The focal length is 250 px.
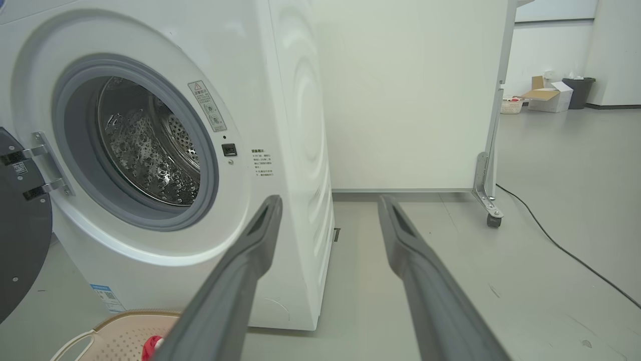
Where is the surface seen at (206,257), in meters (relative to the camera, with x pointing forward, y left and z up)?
(0.522, 0.234, -0.120)

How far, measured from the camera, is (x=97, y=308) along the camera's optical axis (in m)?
0.754

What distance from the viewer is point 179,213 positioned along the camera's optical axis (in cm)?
52.5

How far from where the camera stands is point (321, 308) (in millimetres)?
660

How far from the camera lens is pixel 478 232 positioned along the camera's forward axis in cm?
90.3

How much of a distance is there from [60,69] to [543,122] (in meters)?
3.361

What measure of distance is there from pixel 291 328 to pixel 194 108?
0.531m

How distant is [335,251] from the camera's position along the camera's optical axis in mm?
900

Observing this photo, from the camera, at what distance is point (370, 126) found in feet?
3.290

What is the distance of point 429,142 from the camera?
99.1 centimetres

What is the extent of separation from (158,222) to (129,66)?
0.974 feet

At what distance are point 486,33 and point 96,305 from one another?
1545 millimetres

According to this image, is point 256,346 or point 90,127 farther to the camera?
point 256,346

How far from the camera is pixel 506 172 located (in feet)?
4.372

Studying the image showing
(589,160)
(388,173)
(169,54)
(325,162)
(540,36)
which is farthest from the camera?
(540,36)

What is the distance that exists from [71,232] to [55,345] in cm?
37.2

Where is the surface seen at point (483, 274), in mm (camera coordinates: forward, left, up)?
(728, -502, -223)

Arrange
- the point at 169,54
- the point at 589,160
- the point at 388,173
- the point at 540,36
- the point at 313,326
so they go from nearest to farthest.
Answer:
the point at 169,54 → the point at 313,326 → the point at 388,173 → the point at 589,160 → the point at 540,36

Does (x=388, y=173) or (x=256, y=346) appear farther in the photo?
(x=388, y=173)

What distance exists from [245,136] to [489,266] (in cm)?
80.4

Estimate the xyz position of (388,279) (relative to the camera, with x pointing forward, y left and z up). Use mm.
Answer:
(754, -220, -243)

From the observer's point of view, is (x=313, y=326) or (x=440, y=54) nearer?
(x=313, y=326)

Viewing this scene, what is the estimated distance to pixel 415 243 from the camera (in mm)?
84
